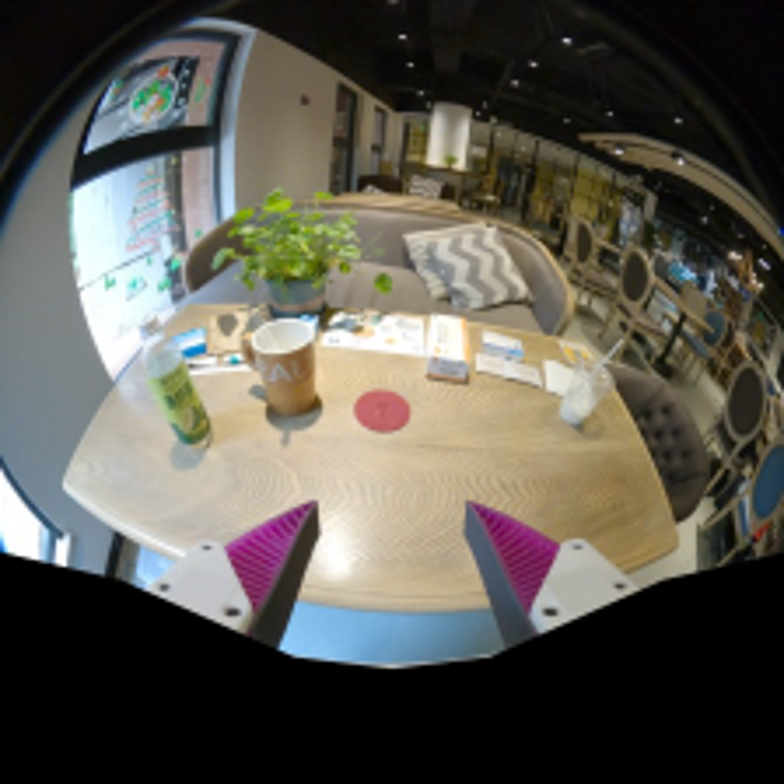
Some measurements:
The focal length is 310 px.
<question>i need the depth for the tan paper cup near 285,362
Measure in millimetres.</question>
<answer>386 mm</answer>
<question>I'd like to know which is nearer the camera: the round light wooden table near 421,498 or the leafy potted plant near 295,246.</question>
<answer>The round light wooden table</answer>
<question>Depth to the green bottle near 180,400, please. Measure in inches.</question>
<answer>13.0 in</answer>
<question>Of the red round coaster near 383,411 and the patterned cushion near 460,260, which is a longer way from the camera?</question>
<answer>The patterned cushion</answer>
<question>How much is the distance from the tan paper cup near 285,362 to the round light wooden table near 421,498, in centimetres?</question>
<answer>25.4 cm</answer>
